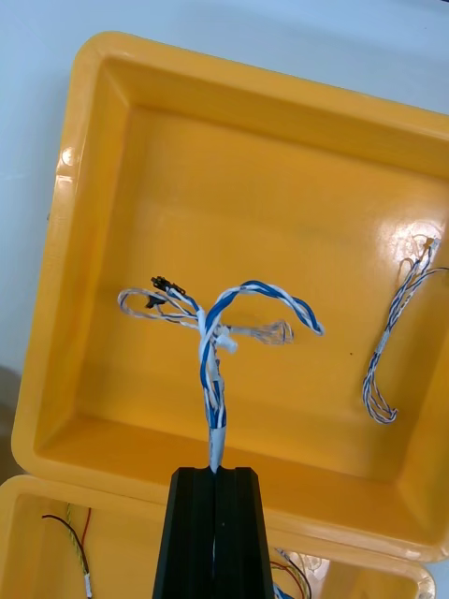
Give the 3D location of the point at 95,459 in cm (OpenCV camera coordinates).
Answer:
(-9.2, 12.2, 28.0)

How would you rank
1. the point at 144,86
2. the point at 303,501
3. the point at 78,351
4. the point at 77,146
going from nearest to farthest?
1. the point at 77,146
2. the point at 144,86
3. the point at 303,501
4. the point at 78,351

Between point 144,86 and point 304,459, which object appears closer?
point 144,86

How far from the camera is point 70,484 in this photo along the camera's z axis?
0.884ft

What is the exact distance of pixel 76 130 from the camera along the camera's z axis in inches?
9.32

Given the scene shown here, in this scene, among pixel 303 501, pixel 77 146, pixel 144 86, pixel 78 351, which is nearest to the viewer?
pixel 77 146

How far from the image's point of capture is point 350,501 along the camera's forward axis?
300 millimetres

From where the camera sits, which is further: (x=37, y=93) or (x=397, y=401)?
(x=397, y=401)

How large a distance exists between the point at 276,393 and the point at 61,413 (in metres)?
0.184

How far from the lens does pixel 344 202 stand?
0.989 ft

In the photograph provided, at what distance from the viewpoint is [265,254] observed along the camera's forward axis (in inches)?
12.11

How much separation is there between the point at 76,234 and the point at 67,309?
5.6 cm

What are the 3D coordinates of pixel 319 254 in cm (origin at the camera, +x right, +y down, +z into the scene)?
(8.6, -3.7, 30.7)

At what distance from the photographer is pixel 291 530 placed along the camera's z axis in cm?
27.2

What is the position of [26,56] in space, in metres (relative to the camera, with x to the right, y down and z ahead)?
(-0.152, -0.194, 0.291)

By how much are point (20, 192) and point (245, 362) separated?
0.784ft

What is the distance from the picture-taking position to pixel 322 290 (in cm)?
31.1

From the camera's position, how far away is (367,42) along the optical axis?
11.25 inches

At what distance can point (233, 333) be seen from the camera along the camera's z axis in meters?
0.314

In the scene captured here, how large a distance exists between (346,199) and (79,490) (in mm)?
306

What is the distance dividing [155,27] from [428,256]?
11.29 inches

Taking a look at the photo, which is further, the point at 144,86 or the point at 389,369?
the point at 389,369

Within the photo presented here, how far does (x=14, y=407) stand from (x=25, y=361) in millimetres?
108
